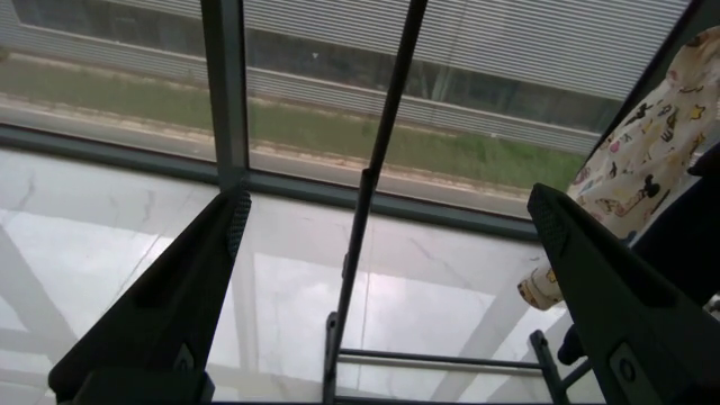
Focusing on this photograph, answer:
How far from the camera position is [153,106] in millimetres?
1265

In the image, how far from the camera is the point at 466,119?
1.20 meters

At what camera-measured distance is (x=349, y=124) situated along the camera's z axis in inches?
48.78

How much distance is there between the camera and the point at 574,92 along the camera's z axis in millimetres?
1123

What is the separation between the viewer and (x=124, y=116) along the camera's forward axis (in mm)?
1296

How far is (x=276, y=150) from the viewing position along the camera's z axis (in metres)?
1.34

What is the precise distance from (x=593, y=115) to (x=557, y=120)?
0.11m

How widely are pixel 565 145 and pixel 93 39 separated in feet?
5.09

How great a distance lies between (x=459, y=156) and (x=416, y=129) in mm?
188

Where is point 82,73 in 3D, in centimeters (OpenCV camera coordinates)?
(-90.6, -43.5, 120.6)

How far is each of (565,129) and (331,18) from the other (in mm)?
818

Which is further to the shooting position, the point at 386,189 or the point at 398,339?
the point at 386,189

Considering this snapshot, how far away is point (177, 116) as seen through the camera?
1283mm

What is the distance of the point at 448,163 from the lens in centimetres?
130.9

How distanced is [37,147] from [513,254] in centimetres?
173.1

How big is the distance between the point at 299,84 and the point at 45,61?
0.84m

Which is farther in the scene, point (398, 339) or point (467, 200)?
point (467, 200)

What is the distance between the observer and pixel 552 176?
4.295 ft

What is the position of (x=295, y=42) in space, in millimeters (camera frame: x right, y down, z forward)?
(-182, -482, 1082)

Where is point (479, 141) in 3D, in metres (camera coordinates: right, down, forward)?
(0.416, -0.216, 1.241)
